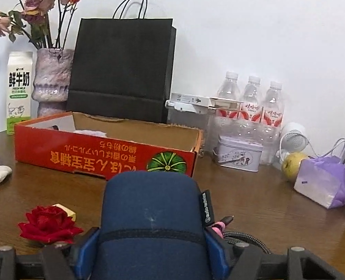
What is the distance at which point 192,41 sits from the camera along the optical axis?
2.191 feet

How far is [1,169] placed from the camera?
0.330 m

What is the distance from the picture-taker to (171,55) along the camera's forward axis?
60.3 cm

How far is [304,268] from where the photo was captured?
0.075m

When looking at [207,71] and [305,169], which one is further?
[207,71]

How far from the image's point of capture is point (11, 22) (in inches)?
21.28

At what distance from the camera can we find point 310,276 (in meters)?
0.071

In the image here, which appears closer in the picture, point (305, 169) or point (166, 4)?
point (305, 169)

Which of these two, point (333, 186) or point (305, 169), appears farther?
point (305, 169)

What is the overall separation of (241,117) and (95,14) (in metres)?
0.514

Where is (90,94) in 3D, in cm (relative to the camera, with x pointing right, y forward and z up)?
(-20.2, 61.1, 11.9)

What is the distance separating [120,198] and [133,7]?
0.680 meters

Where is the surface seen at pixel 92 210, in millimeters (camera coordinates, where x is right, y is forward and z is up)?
(-98, 295, -85)

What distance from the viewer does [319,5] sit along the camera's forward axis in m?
0.591

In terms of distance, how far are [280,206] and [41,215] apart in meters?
0.357

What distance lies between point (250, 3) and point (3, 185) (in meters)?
0.722

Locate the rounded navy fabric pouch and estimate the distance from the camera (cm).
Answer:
[152,226], 11.9 cm

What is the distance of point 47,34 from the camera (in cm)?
58.1

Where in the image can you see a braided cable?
[245,239]
